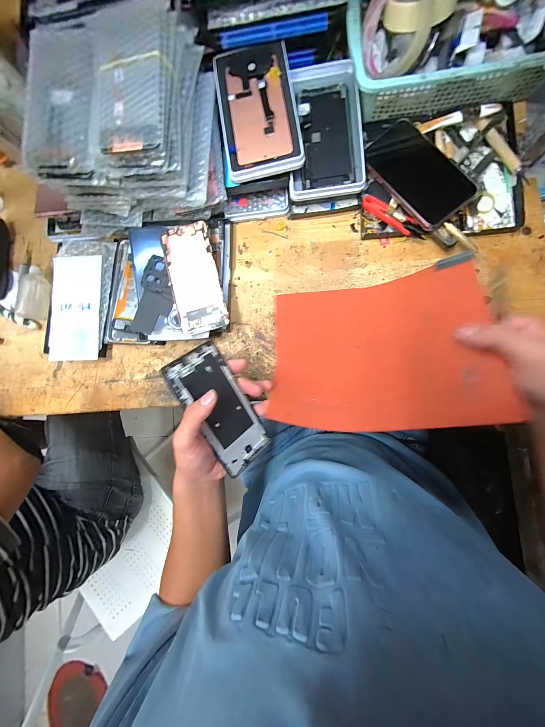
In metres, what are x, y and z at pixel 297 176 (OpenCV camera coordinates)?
(0.034, -0.259, 0.351)

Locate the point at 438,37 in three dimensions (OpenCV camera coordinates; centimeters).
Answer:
(20.5, -40.3, 31.5)

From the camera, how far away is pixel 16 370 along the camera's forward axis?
43.0 centimetres

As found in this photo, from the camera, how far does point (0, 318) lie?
431 mm

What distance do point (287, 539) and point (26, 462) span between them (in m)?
0.379

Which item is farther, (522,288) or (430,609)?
(522,288)

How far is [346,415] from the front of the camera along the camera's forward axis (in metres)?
0.300

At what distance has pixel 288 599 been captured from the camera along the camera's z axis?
0.210 meters

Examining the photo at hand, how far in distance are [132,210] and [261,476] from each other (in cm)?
48.4

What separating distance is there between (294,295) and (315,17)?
1.078 ft

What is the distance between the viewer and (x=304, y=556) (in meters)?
0.249

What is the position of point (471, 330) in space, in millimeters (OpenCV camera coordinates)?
(183, -30, 233)

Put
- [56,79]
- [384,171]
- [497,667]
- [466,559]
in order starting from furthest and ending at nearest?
[384,171] > [56,79] > [466,559] > [497,667]

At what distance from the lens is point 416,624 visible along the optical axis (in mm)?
172

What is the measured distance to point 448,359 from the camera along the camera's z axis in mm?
252

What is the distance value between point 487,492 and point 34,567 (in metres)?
0.989

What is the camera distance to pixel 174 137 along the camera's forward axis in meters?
0.292

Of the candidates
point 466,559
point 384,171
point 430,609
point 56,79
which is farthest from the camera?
point 384,171

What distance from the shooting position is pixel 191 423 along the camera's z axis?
256 mm

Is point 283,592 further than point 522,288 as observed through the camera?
No

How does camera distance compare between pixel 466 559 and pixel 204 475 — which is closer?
pixel 466 559

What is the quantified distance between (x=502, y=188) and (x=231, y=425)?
1.566ft

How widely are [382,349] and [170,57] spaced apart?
0.402 meters
